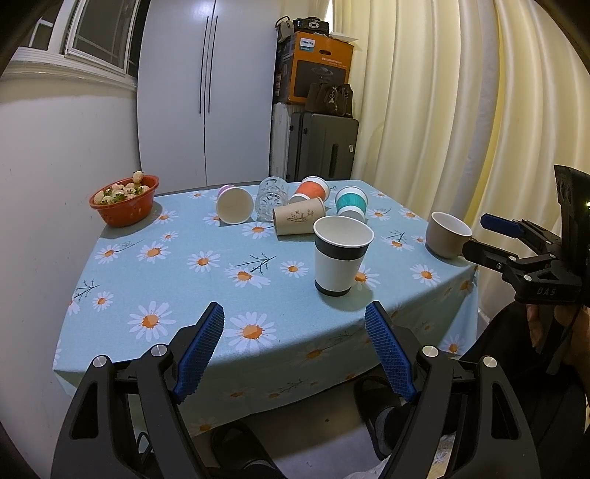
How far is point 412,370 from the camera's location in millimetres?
64

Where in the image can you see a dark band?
[341, 254]

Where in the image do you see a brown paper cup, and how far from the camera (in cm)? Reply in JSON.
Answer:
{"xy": [299, 220], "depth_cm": 39.6}

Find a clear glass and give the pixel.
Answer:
[273, 199]

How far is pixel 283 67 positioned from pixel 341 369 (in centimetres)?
172.0

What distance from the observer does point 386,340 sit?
86 millimetres

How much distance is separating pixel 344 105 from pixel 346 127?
0.490ft

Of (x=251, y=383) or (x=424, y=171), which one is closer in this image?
(x=251, y=383)

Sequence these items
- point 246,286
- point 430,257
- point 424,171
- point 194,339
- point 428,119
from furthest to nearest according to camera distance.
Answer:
point 424,171 > point 428,119 > point 430,257 > point 246,286 > point 194,339

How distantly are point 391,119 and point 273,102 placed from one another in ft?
2.96

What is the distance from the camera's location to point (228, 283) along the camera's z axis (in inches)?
12.16

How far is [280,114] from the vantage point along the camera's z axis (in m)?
1.46

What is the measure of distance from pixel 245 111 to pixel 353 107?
0.77m

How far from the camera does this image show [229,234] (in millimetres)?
414

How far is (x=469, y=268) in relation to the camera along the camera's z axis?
0.38m

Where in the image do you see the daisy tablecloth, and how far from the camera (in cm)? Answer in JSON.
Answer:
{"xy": [184, 280], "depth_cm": 30.2}

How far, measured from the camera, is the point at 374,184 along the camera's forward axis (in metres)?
1.32

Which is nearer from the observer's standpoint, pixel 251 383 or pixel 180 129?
pixel 251 383

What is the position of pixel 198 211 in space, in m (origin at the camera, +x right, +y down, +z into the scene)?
(-0.223, -0.081, 0.486)

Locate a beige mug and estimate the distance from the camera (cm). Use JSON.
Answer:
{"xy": [447, 234], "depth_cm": 36.8}

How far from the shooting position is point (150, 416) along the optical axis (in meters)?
0.04

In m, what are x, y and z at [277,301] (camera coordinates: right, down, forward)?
(-0.025, 0.071, 0.291)
